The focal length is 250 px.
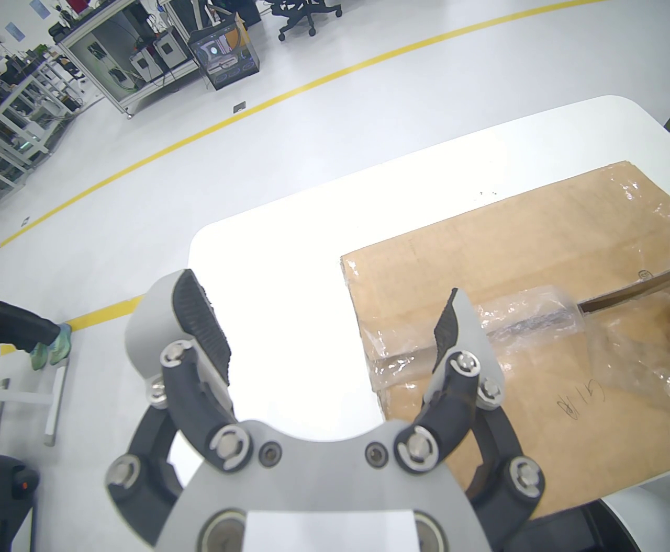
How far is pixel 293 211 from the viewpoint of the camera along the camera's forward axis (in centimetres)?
54.0

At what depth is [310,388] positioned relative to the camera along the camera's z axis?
382 millimetres

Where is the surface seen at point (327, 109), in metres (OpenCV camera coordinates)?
(0.007, -1.164, 1.686)

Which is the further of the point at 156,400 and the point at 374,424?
the point at 374,424

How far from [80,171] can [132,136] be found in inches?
27.71

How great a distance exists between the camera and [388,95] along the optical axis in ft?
5.164

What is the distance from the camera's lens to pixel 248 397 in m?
0.403

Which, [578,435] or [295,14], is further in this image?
[295,14]

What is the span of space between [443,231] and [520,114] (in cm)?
157.3

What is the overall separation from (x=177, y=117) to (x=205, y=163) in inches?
37.50

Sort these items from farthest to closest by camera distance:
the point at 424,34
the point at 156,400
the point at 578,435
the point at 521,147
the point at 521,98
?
1. the point at 424,34
2. the point at 521,98
3. the point at 521,147
4. the point at 578,435
5. the point at 156,400

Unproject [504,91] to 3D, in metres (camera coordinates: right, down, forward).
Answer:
(1.015, -1.068, 1.331)

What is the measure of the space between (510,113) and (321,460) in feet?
5.929

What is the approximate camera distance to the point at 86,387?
4.213 feet

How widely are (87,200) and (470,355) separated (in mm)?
3109

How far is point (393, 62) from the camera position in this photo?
170.8cm

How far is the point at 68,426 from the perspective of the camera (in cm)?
120.7

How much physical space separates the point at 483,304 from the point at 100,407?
69.32 inches

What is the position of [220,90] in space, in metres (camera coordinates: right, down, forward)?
(-0.997, -1.767, 2.252)

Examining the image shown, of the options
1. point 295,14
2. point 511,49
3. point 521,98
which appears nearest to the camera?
point 521,98

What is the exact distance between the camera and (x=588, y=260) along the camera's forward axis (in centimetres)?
19.6

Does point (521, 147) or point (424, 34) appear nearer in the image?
point (521, 147)

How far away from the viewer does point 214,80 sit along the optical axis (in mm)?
2217
